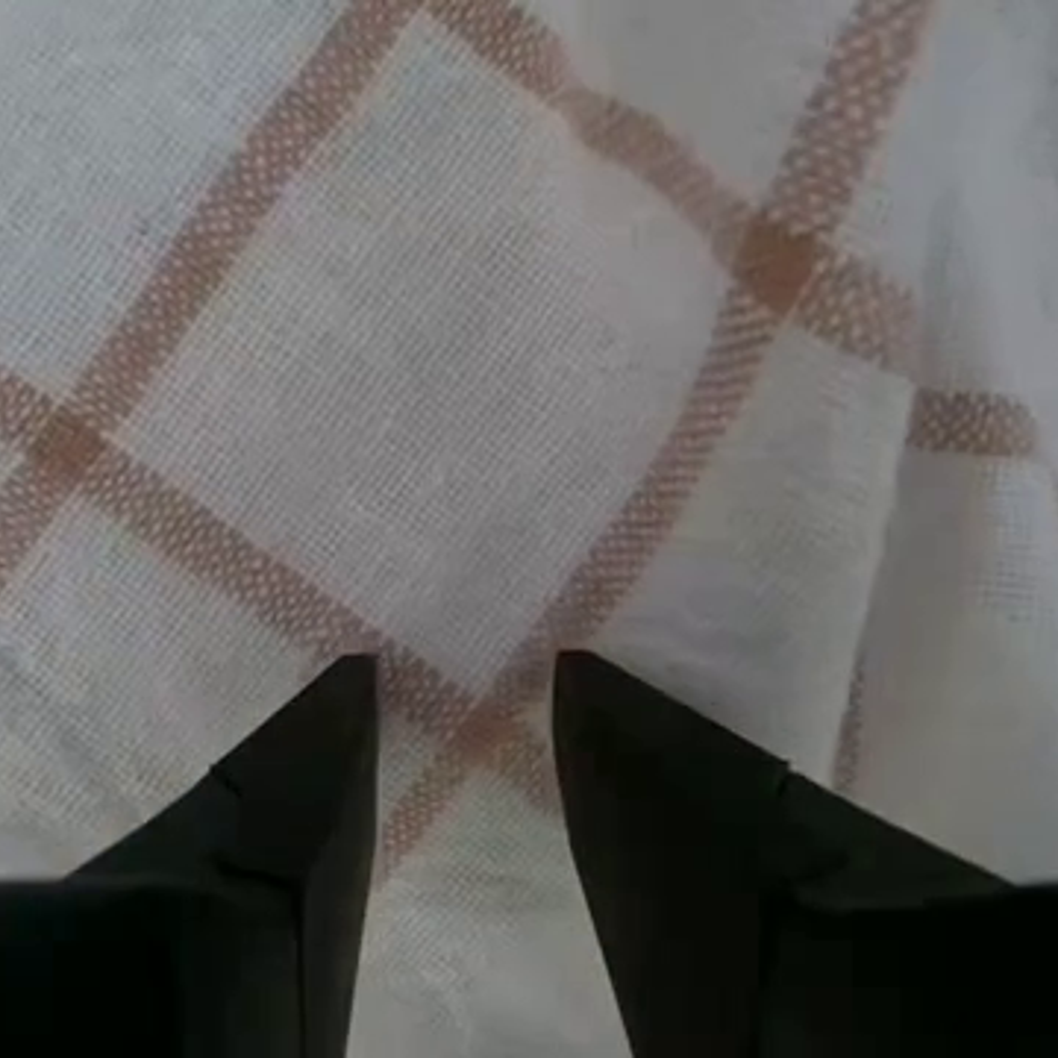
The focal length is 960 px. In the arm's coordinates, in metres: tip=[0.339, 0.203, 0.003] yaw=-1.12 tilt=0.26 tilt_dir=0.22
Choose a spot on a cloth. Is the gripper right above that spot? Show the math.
Cloth: pixel (468, 721)
Going straight down, the gripper lands at: (476, 701)
Offset right in the picture ≈ -0.001 m
Offset up in the picture ≈ -0.002 m
Picture right, in the arm's axes = (cos(yaw), sin(yaw)) = (cos(-1.12), sin(-1.12)) = (0.436, -0.900)
Picture up, in the arm's axes = (-sin(yaw), cos(yaw)) = (0.900, 0.436)
Move = offset right × picture right + offset up × picture up = -0.001 × (0.436, -0.900) + (-0.002) × (0.900, 0.436) = (-0.002, 0.000) m
New position = tip + move = (0.339, 0.203) + (-0.002, 0.000) = (0.337, 0.203) m
Length of the move = √((-0.002)² + 0.000²) = 0.002 m
Lined up (within 0.02 m)? 0.002 < 0.02, so yes
